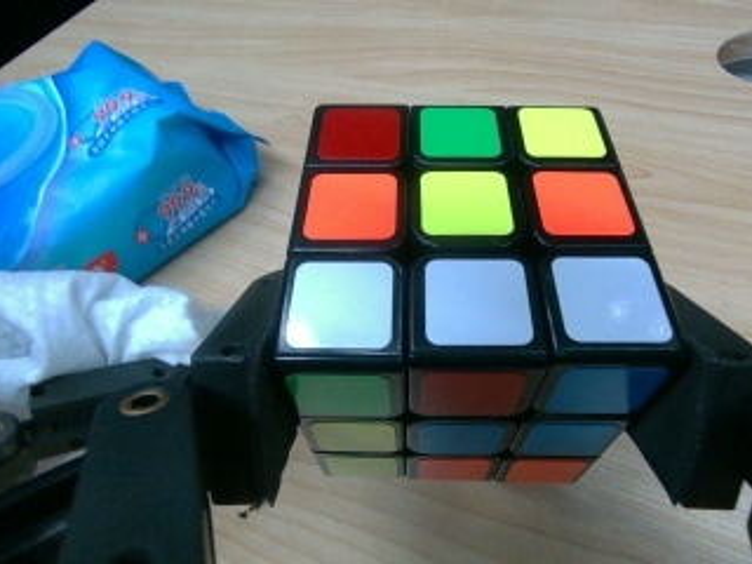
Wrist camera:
### What depth does the camera see the colour cube at?
Options: 8.0 cm | 2.6 cm | 4.6 cm
8.0 cm

### I'd like to know the width of the colour cube.
Options: 5.6 cm | 3.4 cm
5.6 cm

